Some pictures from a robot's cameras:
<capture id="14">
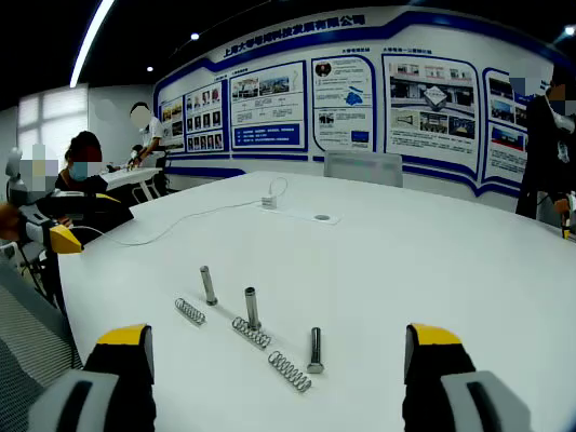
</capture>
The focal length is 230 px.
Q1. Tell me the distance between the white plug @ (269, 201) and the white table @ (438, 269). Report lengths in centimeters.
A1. 48

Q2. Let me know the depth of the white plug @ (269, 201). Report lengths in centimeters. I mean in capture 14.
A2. 66

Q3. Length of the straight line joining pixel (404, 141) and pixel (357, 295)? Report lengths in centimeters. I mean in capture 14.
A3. 201

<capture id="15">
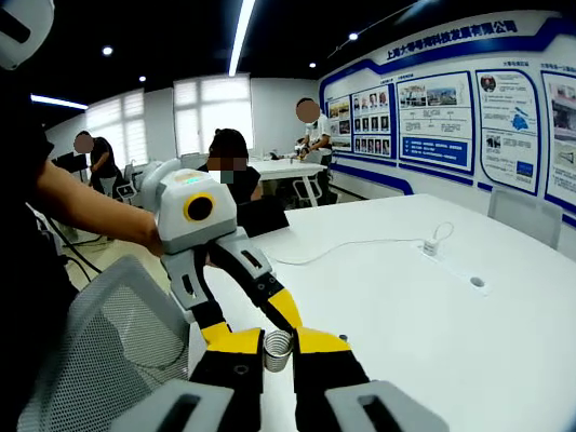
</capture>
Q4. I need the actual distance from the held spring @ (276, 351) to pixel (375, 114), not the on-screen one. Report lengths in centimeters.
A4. 354

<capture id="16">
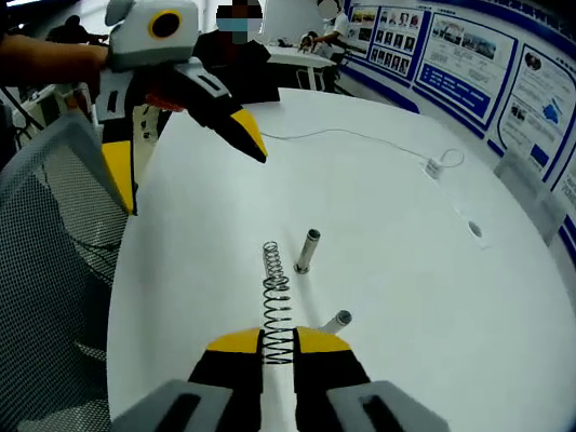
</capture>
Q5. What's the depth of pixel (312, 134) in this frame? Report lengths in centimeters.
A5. 47

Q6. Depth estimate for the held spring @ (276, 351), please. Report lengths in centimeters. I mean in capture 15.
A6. 10

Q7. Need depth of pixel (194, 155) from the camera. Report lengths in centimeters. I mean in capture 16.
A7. 35

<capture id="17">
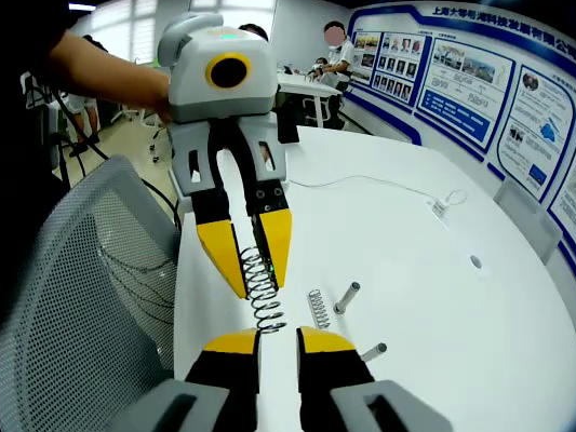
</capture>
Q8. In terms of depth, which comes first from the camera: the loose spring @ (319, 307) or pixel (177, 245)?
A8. loose spring @ (319, 307)

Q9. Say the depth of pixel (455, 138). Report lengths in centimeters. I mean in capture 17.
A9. 186

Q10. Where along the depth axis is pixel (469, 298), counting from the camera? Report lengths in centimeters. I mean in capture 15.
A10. 33

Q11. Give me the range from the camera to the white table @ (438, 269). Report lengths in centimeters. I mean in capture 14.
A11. 34

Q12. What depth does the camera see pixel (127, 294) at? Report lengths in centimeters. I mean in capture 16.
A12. 18

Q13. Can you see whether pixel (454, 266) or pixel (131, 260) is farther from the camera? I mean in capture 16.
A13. pixel (454, 266)

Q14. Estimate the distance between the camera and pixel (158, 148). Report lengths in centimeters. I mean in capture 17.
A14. 218

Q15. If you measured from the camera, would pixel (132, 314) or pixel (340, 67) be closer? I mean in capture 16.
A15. pixel (132, 314)

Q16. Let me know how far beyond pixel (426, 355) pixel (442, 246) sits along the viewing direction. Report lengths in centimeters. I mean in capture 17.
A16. 18

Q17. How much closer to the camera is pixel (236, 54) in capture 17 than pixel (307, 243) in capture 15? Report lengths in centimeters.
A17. 53

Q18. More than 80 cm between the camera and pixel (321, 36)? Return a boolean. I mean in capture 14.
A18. True

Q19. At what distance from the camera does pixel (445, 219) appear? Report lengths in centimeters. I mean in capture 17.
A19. 50

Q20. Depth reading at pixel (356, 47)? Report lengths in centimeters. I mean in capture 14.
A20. 175

